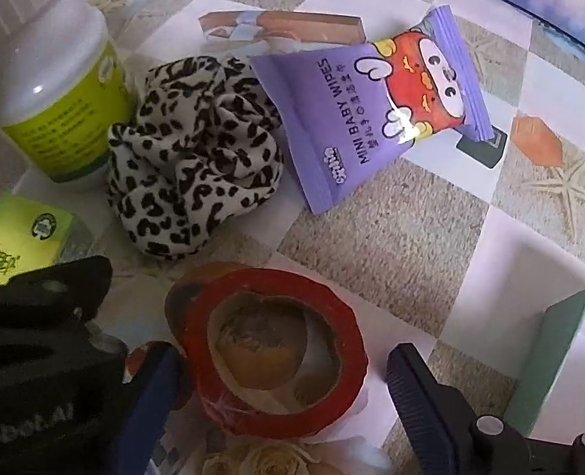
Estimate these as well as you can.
- I'd like the distance from the camera to pixel 246,416. I need it in inches.
= 4.0
- How far off is pixel 310,455 from whoever took this picture, in inches?
= 4.4
- Estimate the distance from the camera to pixel 0,36. I need it in inches.
= 2.9
- What's the depth of pixel 542,92 in this frame, in inches?
= 6.6
- distance from pixel 246,416 to pixel 0,36, in inches?
= 5.2
- Report the depth value at pixel 9,301. I need it in inches.
= 2.4
- Depth-wise, pixel 555,424 or pixel 217,51: which comes first?
= pixel 555,424
